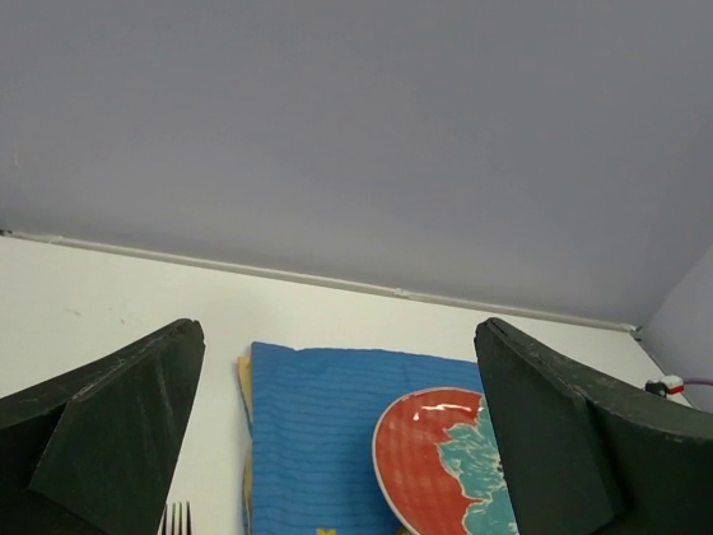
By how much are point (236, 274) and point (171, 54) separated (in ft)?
1.02

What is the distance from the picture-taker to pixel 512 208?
0.80 m

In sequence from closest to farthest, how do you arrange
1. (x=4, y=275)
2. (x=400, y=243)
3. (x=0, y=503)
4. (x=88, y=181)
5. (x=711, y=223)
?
(x=0, y=503) → (x=4, y=275) → (x=88, y=181) → (x=400, y=243) → (x=711, y=223)

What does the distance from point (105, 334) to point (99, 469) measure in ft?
1.80

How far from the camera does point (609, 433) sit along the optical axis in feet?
0.24

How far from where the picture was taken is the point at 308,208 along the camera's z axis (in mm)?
743

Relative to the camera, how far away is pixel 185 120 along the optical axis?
0.64m

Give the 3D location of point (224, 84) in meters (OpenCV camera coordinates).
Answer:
(-0.164, -0.228, 0.621)

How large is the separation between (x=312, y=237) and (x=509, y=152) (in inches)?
12.69

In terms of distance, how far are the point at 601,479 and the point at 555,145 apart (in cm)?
74.5

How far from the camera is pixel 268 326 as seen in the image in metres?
0.68

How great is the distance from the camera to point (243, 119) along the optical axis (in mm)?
650

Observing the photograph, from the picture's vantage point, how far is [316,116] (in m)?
0.66

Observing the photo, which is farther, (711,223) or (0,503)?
(711,223)

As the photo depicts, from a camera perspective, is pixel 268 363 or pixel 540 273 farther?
pixel 540 273

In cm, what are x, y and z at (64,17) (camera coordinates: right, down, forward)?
(-32.6, -27.9, 55.3)

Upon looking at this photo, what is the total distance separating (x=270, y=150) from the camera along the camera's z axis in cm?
68.2

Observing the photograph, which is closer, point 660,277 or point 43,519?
point 43,519

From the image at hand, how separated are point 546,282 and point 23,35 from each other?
85.2cm

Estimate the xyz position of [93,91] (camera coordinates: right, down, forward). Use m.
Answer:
(-0.320, -0.215, 0.603)

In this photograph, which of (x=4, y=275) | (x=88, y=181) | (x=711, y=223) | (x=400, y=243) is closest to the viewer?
(x=4, y=275)

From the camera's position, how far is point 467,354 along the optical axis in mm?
763
